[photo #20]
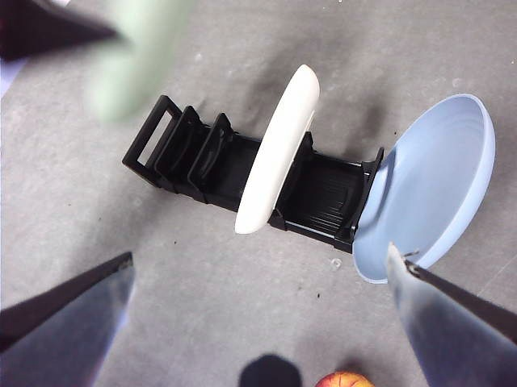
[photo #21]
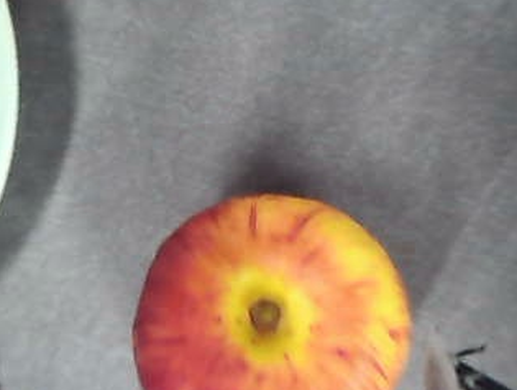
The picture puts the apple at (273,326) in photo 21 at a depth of 17.4 cm.
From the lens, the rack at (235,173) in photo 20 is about 53.2 cm away.
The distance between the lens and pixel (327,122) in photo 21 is 24.3 cm.
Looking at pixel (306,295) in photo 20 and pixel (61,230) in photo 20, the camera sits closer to pixel (306,295) in photo 20.
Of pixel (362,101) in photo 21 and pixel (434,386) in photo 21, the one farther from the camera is pixel (362,101) in photo 21.
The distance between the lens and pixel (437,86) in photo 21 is 24.5 cm.
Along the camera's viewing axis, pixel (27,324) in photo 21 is 23.4 cm out.
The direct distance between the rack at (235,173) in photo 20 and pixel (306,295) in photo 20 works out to 20.2 cm.
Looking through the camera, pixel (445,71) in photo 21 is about 24.5 cm away.
